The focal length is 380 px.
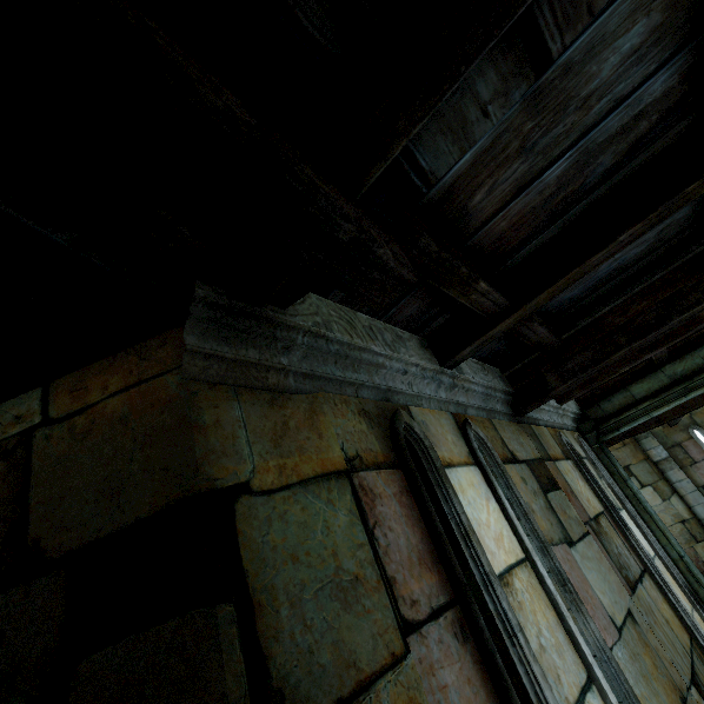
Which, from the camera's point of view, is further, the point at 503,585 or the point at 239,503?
the point at 503,585

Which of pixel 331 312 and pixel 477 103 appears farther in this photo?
pixel 331 312

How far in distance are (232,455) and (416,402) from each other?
59.9 inches

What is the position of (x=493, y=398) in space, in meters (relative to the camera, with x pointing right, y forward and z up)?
(1.42, 3.77, -0.47)

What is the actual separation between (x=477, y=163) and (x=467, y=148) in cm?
42

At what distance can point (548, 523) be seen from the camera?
3010mm

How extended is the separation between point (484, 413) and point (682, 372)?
4255mm

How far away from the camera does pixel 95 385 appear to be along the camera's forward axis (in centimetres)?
167

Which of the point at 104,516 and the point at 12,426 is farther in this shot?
the point at 12,426

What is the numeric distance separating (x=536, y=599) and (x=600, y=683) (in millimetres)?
488

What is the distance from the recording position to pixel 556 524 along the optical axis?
3113 millimetres

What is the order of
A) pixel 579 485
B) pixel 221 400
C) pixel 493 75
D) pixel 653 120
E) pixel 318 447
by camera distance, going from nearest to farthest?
pixel 493 75, pixel 221 400, pixel 318 447, pixel 653 120, pixel 579 485

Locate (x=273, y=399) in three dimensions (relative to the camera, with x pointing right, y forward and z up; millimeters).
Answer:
(-369, 1773, -226)

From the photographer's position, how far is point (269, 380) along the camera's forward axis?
1759mm

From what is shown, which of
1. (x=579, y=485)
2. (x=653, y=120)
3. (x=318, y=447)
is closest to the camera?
(x=318, y=447)

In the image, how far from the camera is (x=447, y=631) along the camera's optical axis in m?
1.58

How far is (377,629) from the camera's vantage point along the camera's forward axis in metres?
1.38

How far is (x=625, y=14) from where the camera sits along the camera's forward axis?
1528mm

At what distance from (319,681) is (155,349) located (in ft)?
4.60

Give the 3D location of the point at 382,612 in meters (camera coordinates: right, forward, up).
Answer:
(0.11, 1.43, -0.99)

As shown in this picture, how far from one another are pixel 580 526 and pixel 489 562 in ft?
6.81

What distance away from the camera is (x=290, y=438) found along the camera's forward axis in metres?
1.69

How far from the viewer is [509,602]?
1.93 m
